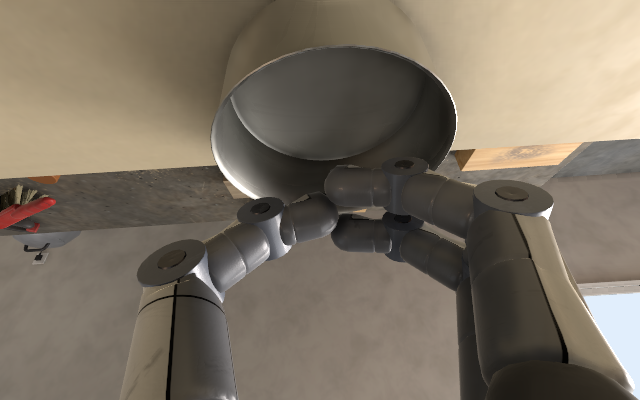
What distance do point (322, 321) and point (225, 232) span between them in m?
1.79

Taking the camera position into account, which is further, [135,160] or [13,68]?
[135,160]

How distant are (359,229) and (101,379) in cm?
224.8

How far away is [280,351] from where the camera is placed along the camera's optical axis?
163.8 centimetres

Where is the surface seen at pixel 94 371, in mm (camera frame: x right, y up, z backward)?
(-1352, -1028, -1629)

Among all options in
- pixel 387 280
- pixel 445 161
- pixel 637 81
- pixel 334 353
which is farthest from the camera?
pixel 387 280

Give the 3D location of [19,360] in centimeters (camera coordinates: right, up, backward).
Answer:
(-185.6, -99.1, -167.8)

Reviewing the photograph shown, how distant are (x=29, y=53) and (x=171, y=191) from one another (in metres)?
0.58

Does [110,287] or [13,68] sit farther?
[110,287]

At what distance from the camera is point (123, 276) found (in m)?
1.92

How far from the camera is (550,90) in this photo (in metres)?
0.15

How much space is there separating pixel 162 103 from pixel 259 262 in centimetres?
10.3

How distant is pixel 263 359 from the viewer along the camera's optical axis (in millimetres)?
1621

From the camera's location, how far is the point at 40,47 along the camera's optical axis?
0.11 meters

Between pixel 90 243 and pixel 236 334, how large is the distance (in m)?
1.38

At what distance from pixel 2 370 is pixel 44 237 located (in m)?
0.86

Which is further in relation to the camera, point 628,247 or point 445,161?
point 628,247

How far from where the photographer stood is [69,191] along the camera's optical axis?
2.060ft

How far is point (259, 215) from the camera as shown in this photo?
0.327ft

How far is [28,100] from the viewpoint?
0.14 m

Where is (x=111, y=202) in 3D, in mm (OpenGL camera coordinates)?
(-520, -6, -677)

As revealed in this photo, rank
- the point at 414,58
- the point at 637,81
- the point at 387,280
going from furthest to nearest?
the point at 387,280, the point at 637,81, the point at 414,58

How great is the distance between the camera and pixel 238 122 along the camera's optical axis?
0.15 metres
